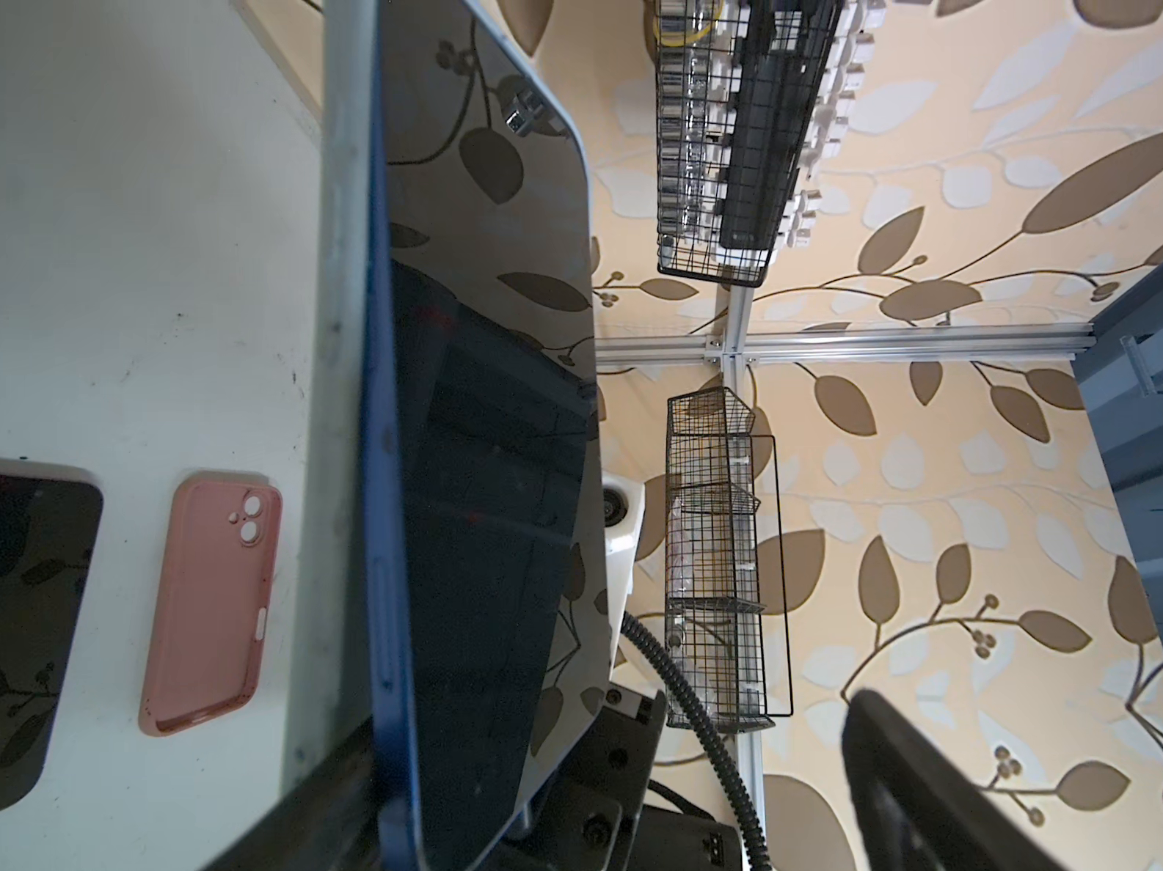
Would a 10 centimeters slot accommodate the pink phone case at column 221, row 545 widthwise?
yes

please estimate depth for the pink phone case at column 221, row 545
34.9 centimeters

